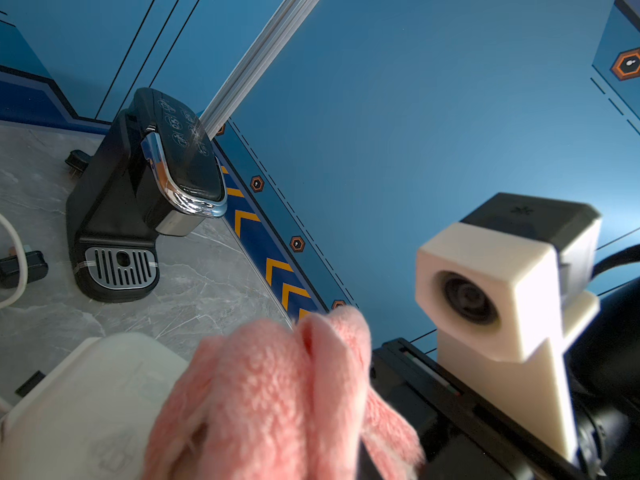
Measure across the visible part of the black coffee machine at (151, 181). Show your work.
Real size ≈ 26.5 cm
Opposite edges: (71, 262), (203, 129)
Size in pixels = √((203 − 71)² + (262 − 129)²) = 187 px
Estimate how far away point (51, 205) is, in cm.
42.2
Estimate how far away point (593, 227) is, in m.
0.084
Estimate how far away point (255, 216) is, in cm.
78.5
